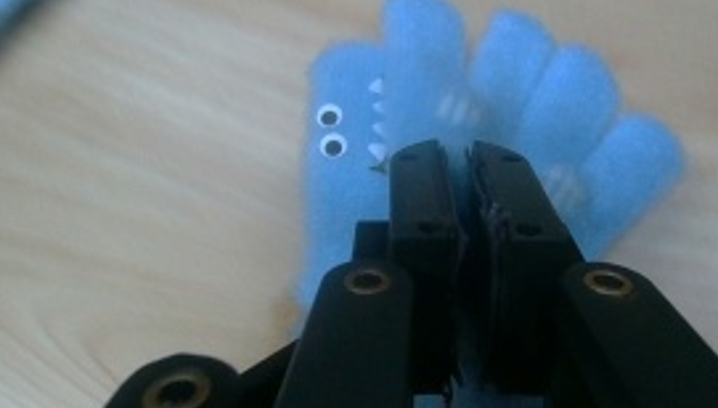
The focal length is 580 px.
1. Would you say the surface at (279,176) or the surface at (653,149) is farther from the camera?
The more distant is the surface at (279,176).
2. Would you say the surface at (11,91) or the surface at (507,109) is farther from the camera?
The more distant is the surface at (11,91).
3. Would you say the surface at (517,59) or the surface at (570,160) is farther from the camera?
The more distant is the surface at (517,59).
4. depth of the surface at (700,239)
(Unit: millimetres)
The surface at (700,239) sits about 144 millimeters away.
